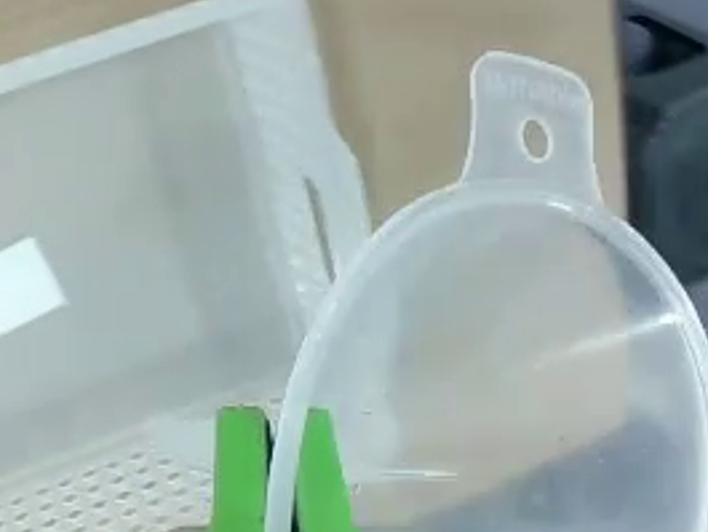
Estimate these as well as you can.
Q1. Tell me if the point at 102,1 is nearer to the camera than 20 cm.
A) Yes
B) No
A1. B) No

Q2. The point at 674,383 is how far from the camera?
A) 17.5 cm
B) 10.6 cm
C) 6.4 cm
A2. A) 17.5 cm

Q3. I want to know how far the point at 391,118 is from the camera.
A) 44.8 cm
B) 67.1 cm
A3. A) 44.8 cm

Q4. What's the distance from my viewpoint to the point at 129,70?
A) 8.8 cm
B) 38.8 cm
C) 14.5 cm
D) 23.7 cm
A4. B) 38.8 cm

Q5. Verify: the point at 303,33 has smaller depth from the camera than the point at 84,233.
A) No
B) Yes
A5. B) Yes

